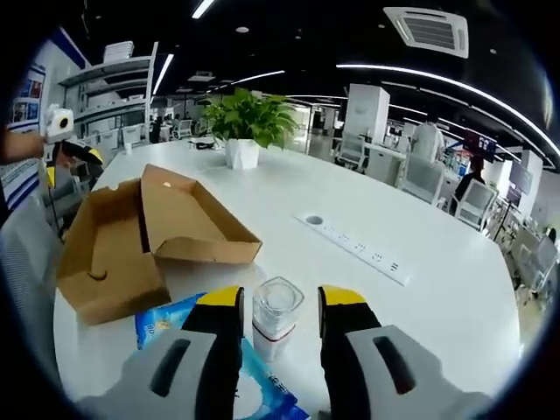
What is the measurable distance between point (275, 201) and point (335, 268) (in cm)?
26.1

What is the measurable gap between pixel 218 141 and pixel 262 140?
0.841 meters

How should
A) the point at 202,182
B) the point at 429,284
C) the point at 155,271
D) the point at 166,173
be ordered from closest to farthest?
the point at 155,271, the point at 429,284, the point at 166,173, the point at 202,182

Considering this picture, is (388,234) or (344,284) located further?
(388,234)

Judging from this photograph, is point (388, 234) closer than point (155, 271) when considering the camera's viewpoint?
No

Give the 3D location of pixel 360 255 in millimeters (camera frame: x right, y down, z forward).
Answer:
(154, 94, 328)

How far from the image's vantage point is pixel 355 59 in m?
2.860

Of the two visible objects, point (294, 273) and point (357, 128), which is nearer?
point (294, 273)

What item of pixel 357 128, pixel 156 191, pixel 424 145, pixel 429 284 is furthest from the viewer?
pixel 357 128

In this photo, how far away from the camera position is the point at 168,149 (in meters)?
1.109

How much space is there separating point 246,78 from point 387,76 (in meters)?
4.407

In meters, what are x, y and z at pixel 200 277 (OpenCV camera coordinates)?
(-0.122, 0.107, 0.247)

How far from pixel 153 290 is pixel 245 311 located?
0.398ft

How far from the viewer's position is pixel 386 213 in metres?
0.503

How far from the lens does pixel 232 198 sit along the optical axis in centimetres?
49.6

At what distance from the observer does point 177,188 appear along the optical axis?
1.392 ft

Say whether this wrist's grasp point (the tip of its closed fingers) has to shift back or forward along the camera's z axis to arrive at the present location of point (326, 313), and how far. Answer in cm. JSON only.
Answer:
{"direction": "back", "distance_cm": 4.9}

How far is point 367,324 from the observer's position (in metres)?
0.065

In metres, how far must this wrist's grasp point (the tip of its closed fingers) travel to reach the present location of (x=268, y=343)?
0.057

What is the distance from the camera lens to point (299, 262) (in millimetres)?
303

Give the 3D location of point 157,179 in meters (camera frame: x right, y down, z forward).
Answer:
(-0.305, -0.067, 0.378)

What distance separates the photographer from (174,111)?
5.352 m

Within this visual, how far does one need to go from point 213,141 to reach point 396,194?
1.324 m

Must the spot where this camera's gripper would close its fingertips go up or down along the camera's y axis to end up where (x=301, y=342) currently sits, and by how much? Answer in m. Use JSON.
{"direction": "down", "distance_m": 0.105}

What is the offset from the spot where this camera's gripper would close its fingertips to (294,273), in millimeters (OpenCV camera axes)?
(10, 50, 152)

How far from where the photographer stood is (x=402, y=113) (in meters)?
4.673

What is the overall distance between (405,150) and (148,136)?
17.844 ft
